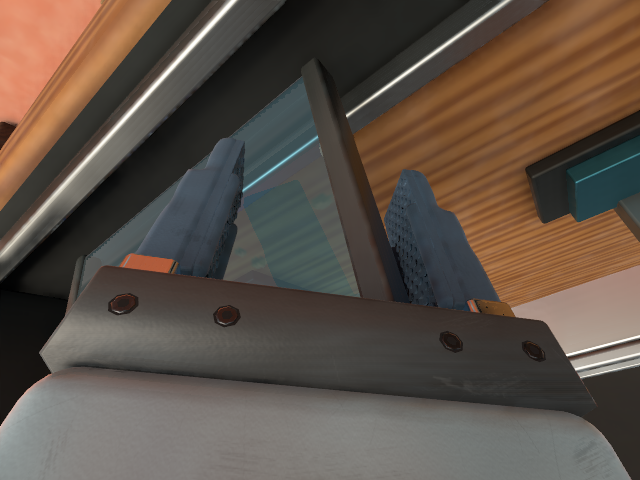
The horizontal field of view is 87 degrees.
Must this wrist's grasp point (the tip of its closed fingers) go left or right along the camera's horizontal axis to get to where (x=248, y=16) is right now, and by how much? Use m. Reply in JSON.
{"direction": "left", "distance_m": 0.029}

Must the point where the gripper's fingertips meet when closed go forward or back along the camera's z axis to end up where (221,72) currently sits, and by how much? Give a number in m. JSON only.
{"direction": "forward", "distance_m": 0.022}

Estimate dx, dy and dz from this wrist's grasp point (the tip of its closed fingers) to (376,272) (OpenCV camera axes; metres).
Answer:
(0.017, 0.035, -0.052)

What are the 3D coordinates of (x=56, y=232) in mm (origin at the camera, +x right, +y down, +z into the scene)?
(-198, -6, 254)

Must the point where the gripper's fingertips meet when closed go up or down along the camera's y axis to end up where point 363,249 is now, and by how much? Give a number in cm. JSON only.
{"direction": "down", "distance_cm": 2.9}

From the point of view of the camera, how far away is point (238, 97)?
188 millimetres

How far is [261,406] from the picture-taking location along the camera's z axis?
50 mm

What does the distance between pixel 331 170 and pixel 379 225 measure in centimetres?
2.8

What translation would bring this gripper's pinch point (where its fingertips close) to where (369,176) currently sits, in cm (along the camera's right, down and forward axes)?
(3.9, -2.4, 11.4)

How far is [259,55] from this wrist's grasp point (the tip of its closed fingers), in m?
0.076

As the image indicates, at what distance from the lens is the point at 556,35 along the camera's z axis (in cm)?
19.1

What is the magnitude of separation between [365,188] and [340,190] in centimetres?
1.0

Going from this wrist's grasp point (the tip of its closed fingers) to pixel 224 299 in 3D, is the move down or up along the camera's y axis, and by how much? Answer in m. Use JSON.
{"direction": "down", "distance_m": 0.037}

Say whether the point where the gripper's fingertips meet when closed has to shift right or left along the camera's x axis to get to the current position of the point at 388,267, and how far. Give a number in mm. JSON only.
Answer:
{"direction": "right", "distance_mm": 21}

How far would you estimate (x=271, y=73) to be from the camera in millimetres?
179

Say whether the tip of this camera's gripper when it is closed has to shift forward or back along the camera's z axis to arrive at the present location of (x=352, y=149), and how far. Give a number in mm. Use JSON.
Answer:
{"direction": "back", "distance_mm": 18}

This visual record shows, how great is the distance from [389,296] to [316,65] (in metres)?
0.113

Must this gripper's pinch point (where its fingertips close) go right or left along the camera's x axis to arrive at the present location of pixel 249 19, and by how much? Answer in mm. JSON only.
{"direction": "left", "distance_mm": 29}

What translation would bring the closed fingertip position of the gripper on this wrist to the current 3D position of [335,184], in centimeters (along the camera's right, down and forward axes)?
(0.6, 0.6, -3.0)

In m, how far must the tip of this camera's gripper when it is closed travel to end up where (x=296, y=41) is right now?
0.076
